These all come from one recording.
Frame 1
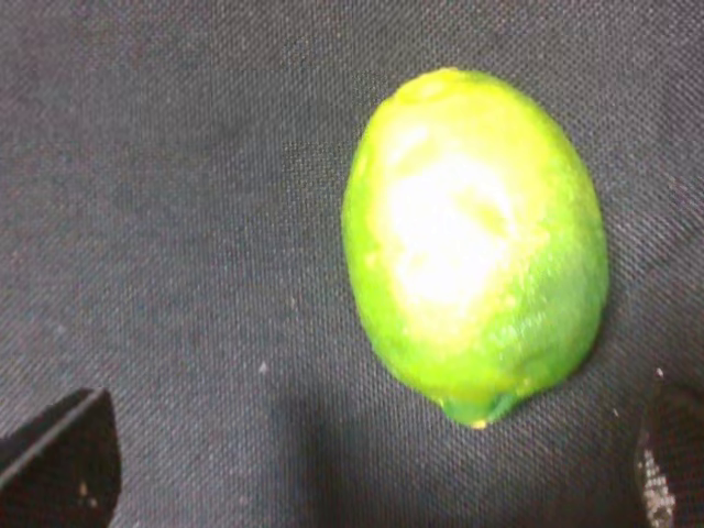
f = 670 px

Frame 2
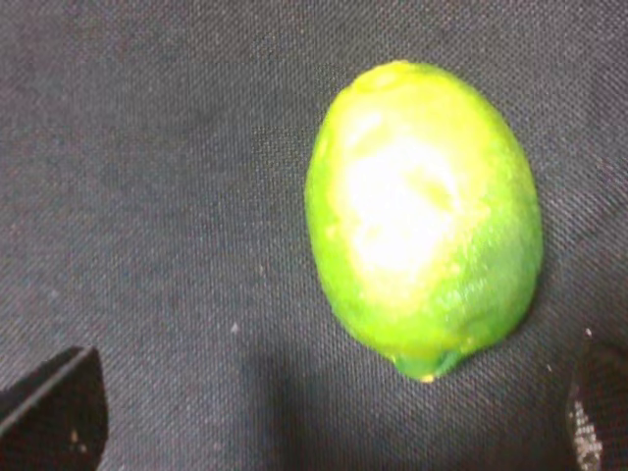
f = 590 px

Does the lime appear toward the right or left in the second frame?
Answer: right
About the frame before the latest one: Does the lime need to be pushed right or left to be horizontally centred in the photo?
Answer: left
